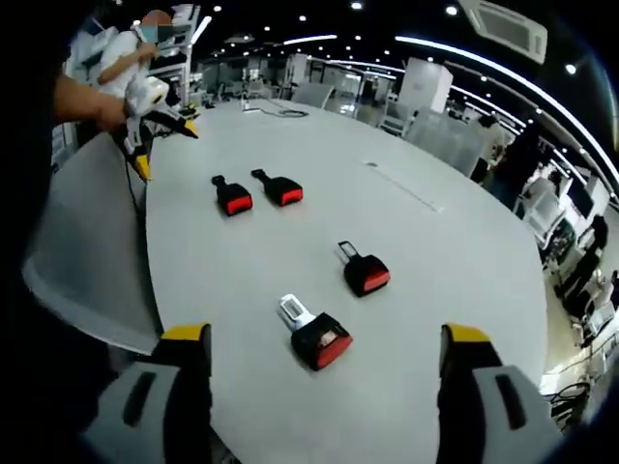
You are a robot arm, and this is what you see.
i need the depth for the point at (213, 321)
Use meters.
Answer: Around 0.195m.
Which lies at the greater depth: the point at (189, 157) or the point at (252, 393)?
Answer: The point at (189, 157).
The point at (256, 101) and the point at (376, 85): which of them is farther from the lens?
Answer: The point at (376, 85).
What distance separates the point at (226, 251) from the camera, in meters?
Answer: Around 0.271m.
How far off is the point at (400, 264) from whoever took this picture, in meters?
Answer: Around 0.304m.
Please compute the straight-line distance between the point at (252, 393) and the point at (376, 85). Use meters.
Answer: Around 6.090m.
